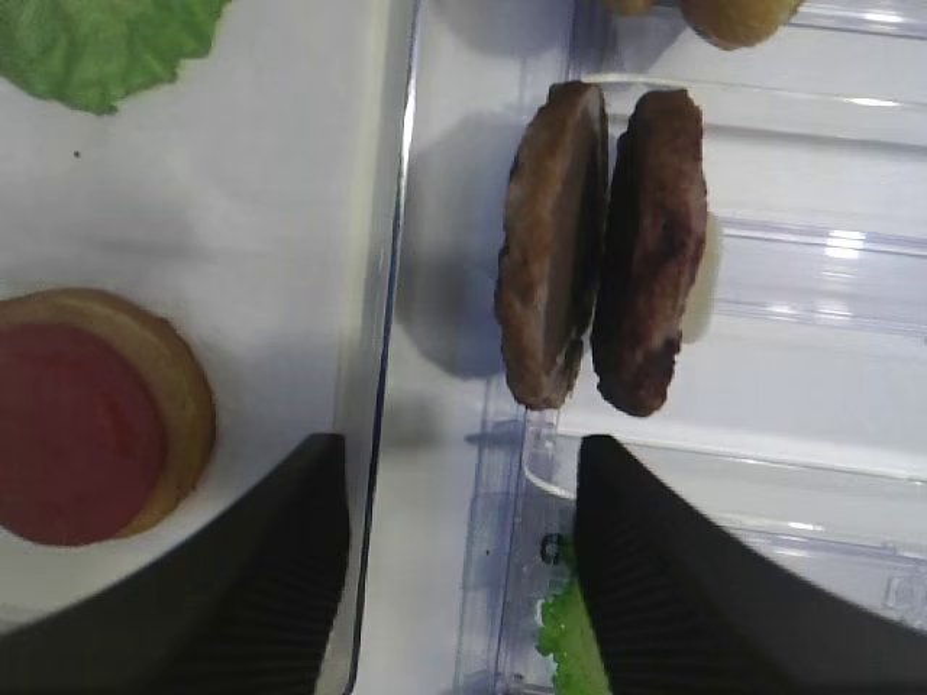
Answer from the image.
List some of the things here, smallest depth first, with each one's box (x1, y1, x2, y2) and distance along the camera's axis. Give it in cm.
1. brown meat patty: [591, 90, 707, 417], 16.8 cm
2. brown meat patty: [495, 83, 608, 410], 16.9 cm
3. brown burger bun: [0, 288, 216, 537], 25.7 cm
4. green lettuce leaf: [0, 0, 230, 114], 26.2 cm
5. green lettuce leaf: [537, 578, 611, 695], 26.3 cm
6. white tray: [0, 0, 408, 692], 26.6 cm
7. clear plastic container: [455, 0, 927, 694], 26.7 cm

